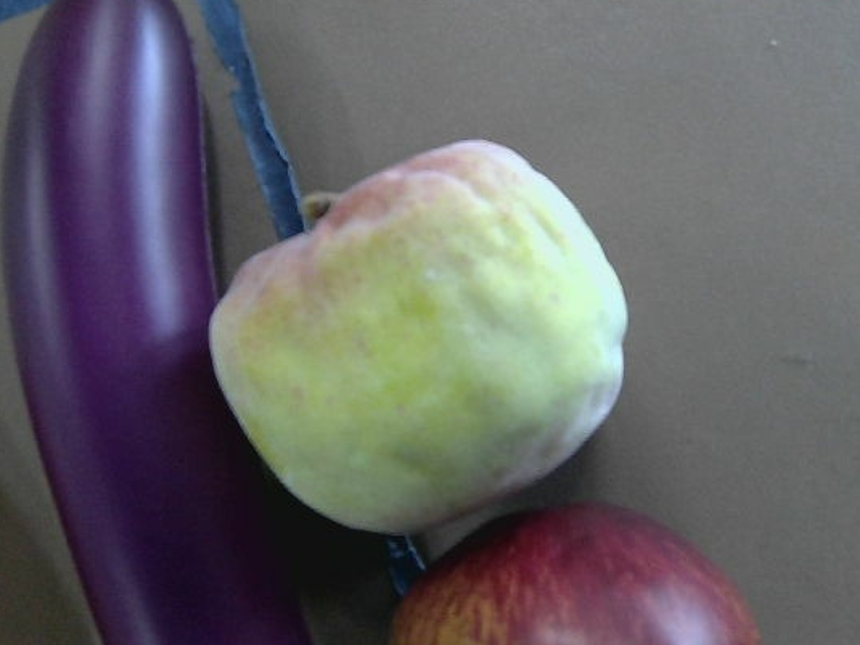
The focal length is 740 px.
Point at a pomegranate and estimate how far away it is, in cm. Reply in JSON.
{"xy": [579, 612], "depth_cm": 12.1}
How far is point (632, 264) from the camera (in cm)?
18.9
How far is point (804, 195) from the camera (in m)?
0.190
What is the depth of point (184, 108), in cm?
17.3
